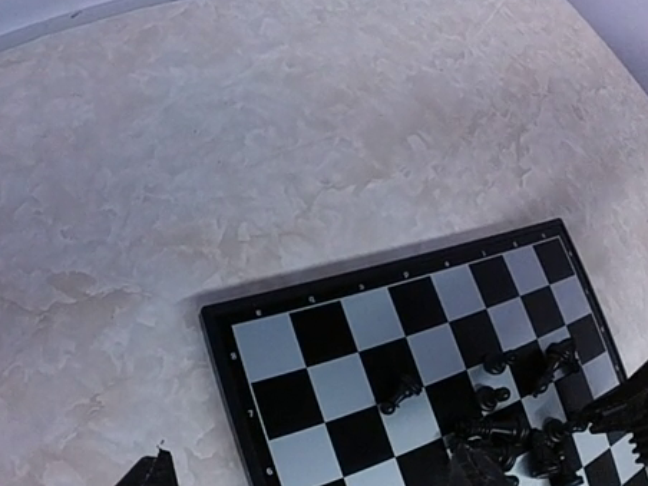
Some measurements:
Question: Camera distance of the spot at (493, 316)?
A: 0.316 m B: 0.585 m
Answer: A

Question: Are the camera and the spot at (265, 92) separated by more than 0.5 m?
A: No B: Yes
Answer: A

Question: What depth would a depth sensor at the camera report for the spot at (171, 187)?
A: 0.576 m B: 0.307 m
Answer: B

